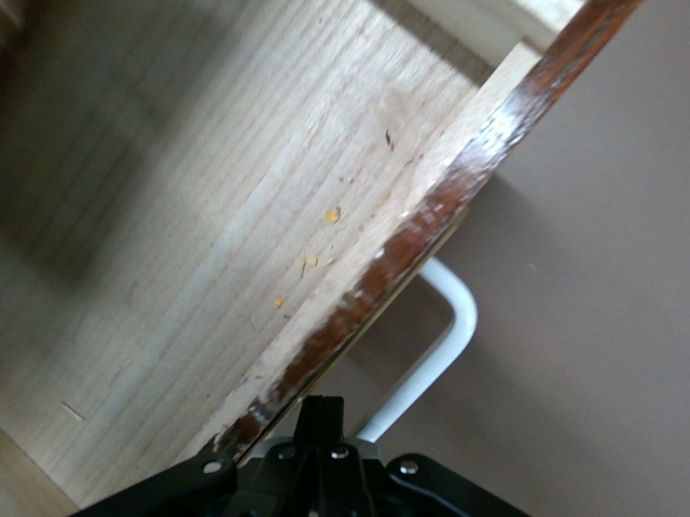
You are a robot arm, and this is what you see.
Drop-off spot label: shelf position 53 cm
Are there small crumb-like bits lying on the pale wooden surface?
Yes, a few small bits.

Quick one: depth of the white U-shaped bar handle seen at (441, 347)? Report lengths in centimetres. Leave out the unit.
18.5

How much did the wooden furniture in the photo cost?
Can't tell from the photo.

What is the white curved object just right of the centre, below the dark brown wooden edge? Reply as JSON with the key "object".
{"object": "handle"}

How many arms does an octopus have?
Eight arms.

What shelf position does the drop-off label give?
The label gives a shelf position of 53 cm.

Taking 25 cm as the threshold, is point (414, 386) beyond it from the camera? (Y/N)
N

